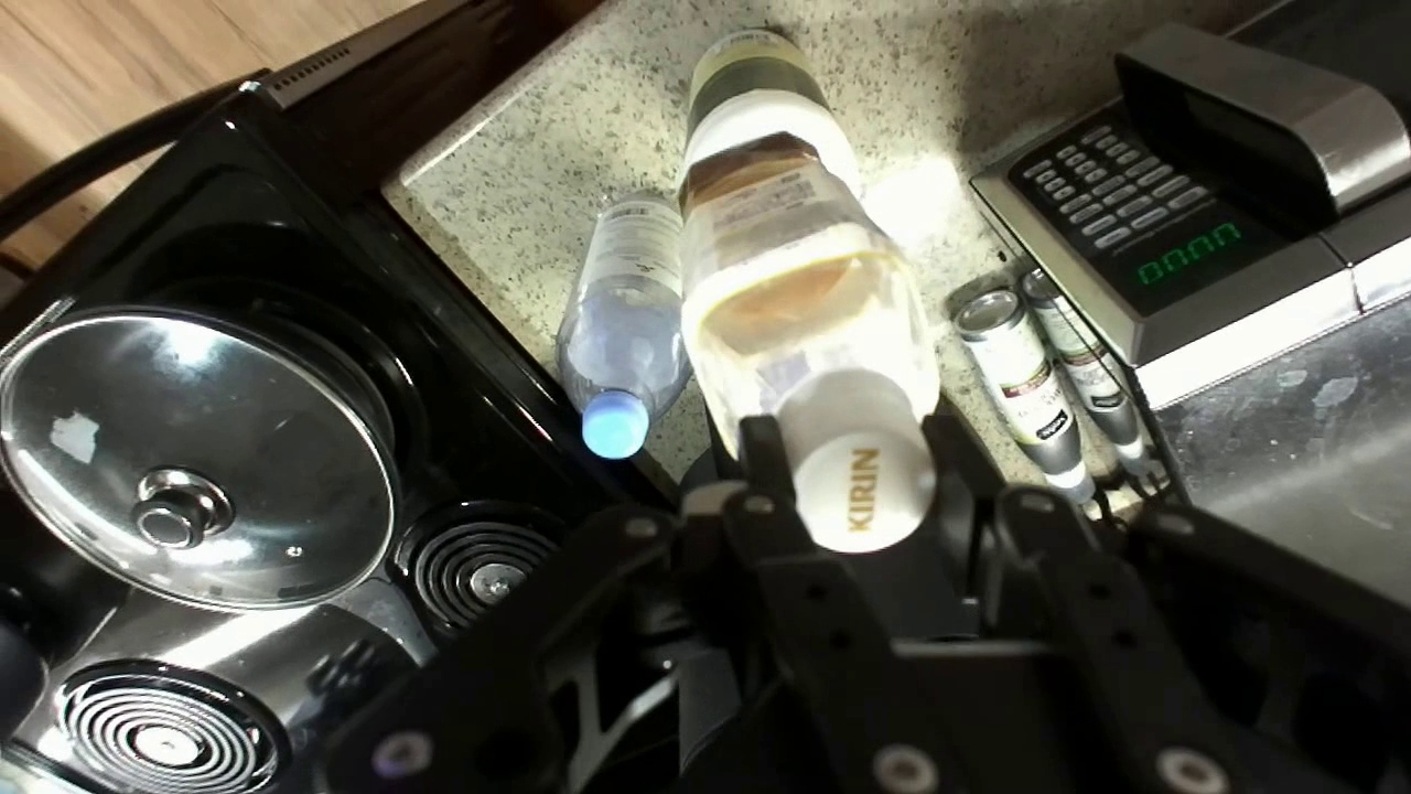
Operator: Suppose a lens blur is added that grows stronger with distance from the camera. Which of the blue cap near (614, 411) or the bottle near (806, 332) would be more blurred?
Robot: the blue cap
Operator: With +z pointing forward from the camera, does the blue cap near (614, 411) have the greater z coordinate compared with the bottle near (806, 332)?
Robot: yes
